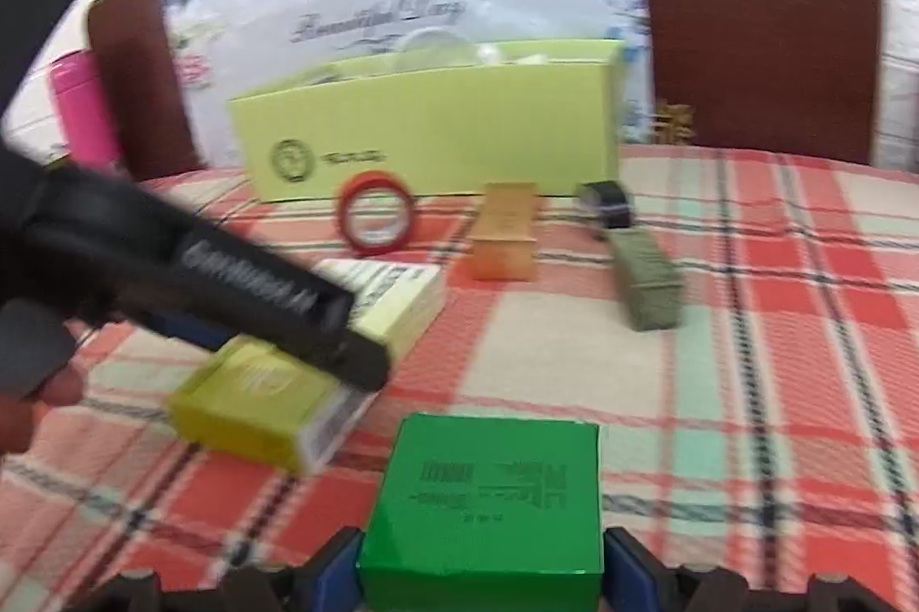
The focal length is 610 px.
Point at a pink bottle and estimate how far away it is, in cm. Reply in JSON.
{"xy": [73, 76], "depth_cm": 51.3}
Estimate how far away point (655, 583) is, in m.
0.102
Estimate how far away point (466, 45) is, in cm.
47.0
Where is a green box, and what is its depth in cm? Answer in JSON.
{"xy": [485, 525], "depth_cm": 13.0}
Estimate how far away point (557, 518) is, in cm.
13.0
